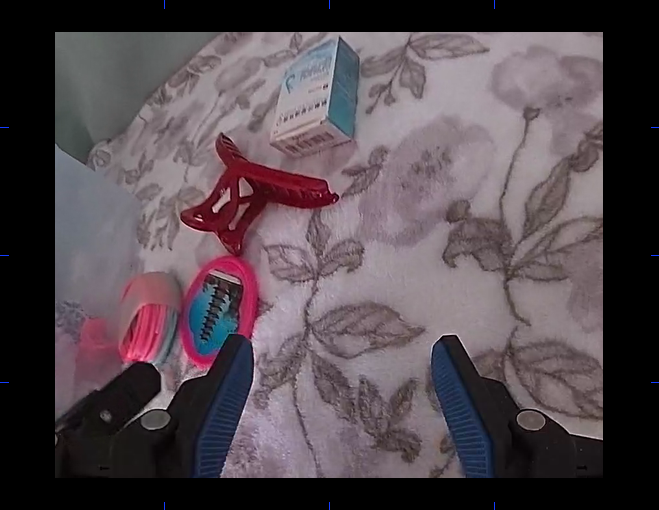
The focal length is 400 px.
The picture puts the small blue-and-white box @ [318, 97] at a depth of twenty-one centimetres.
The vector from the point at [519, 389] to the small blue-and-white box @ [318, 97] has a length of eighteen centimetres.
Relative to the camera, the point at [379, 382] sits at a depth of sixteen centimetres.
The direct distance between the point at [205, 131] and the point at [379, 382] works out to twenty-six centimetres.
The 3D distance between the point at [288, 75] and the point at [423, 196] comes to thirteen centimetres.
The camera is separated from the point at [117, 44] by thirty-four centimetres.
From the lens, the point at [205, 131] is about thirty-three centimetres away.
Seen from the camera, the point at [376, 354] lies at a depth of seventeen centimetres.
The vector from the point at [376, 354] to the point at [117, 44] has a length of forty centimetres.
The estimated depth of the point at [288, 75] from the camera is twenty-four centimetres.
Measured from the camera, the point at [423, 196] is eighteen centimetres away.
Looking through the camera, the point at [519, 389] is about thirteen centimetres away.
